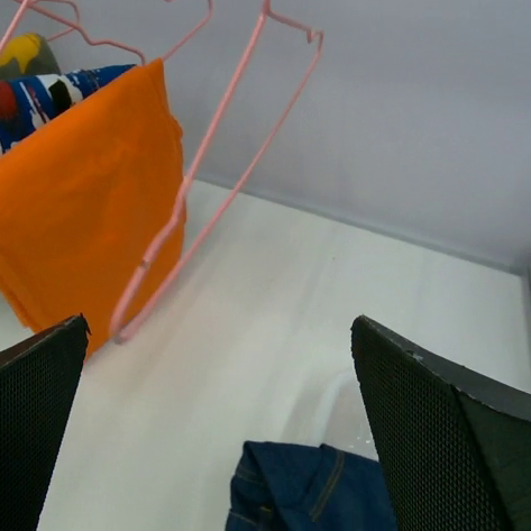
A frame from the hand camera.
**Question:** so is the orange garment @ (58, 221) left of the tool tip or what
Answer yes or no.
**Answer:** yes

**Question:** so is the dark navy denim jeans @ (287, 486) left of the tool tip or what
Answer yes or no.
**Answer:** no

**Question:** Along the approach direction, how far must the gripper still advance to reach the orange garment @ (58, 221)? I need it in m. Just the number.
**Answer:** 0.214

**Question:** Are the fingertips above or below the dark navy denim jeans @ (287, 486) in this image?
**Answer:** above

